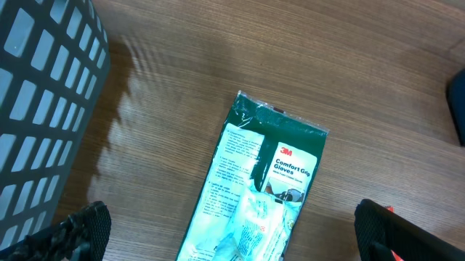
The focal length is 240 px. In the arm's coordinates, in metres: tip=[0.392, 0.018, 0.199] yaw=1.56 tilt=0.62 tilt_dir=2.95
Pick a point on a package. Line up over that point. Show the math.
Package: at (267, 155)
Where the gripper would land: (212, 181)
Gap right in the picture ~ 0.068 m
Gap up in the picture ~ 0.034 m
Picture right, in the arm's axes = (cos(yaw), sin(yaw)) = (cos(1.56), sin(1.56)) = (0.011, 1.000)
Picture up, in the arm's axes = (-sin(yaw), cos(yaw)) = (-1.000, 0.011)
Move = gap right * picture right + gap up * picture up = 0.068 * (0.011, 1.000) + 0.034 * (-1.000, 0.011) = (-0.033, 0.068) m
Goal = tip + move = (0.392, 0.018) + (-0.033, 0.068) = (0.359, 0.086) m
Distance to move = sqrt((-0.033)**2 + 0.068**2) = 0.076 m
Lined up already (within 0.02 m)? 0.076 >= 0.02, so no
